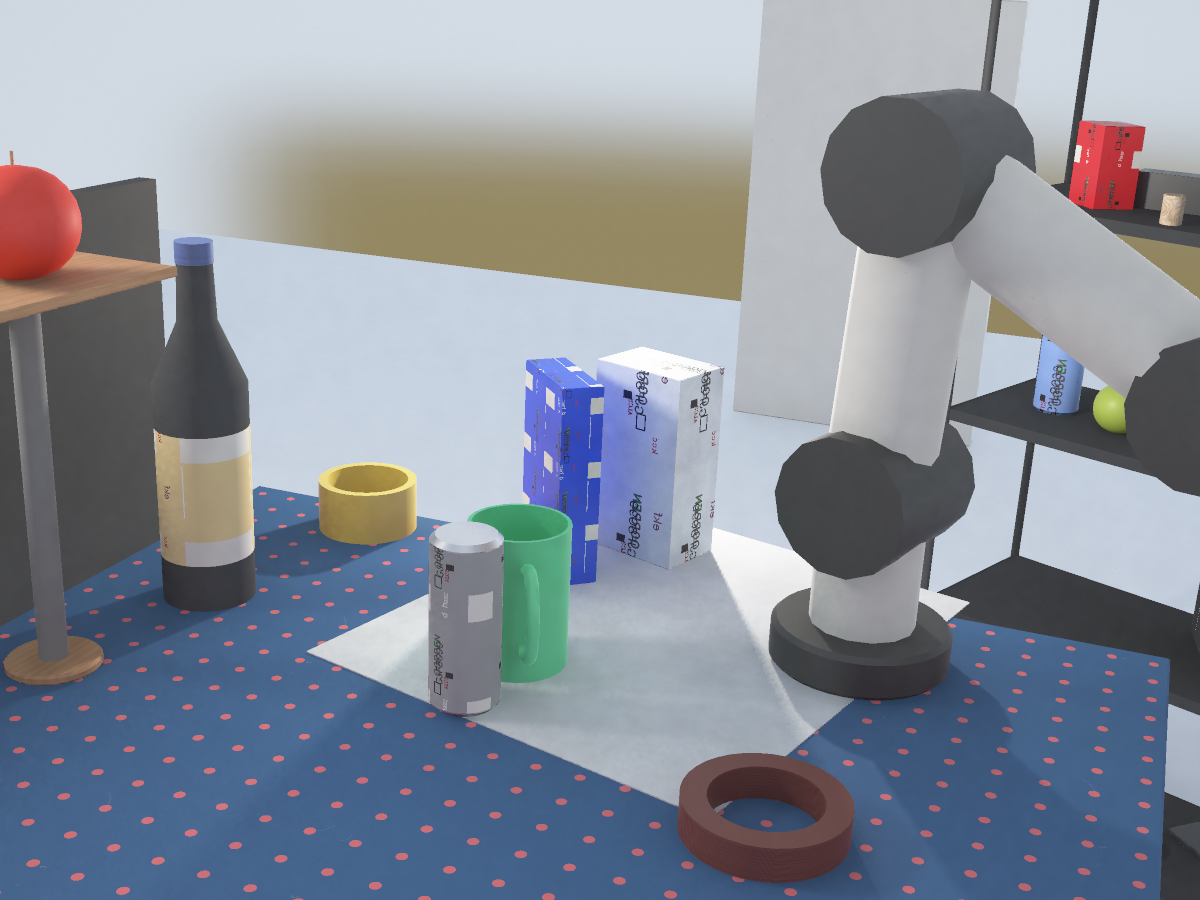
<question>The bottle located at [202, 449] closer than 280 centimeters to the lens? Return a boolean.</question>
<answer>true</answer>
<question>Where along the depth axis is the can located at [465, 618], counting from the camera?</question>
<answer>It's about 103.1 centimeters away.</answer>
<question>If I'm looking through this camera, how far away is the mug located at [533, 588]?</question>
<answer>The depth is 105.8 centimeters.</answer>
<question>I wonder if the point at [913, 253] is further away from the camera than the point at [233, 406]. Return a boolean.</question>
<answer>false</answer>
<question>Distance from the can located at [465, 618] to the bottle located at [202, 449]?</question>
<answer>They're about 28.4 centimeters apart.</answer>
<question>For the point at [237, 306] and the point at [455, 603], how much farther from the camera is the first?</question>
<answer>Approximately 435.6 centimeters.</answer>
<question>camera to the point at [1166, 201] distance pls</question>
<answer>The camera is 195.9 centimeters from the point at [1166, 201].</answer>
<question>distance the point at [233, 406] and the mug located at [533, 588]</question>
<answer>approx 30.0 centimeters</answer>
